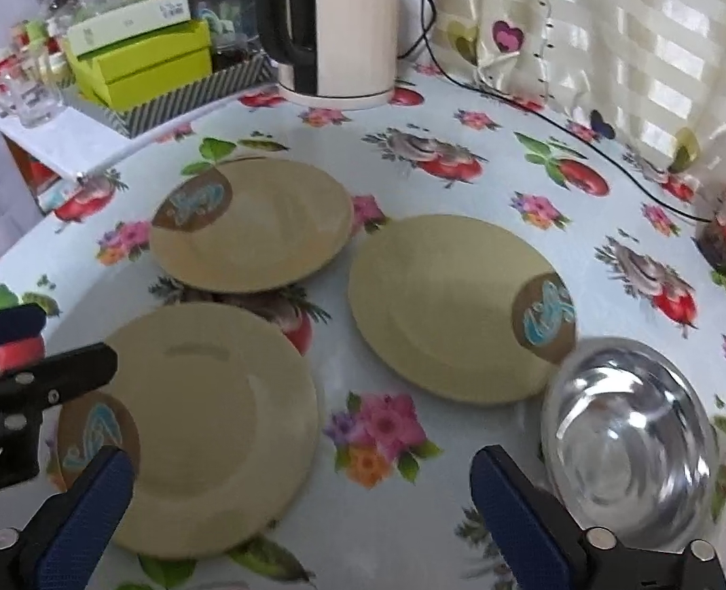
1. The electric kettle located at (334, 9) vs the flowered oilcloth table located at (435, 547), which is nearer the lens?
flowered oilcloth table
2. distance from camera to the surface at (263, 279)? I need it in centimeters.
25.6
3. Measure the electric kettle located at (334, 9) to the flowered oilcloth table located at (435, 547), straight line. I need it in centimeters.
45.8
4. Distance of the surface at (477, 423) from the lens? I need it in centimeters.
21.8
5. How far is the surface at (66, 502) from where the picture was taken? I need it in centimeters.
6.6
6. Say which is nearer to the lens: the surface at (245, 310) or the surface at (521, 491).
surface at (521, 491)
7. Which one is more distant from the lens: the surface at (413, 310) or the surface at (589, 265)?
surface at (589, 265)
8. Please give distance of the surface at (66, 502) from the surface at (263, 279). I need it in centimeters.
19.8
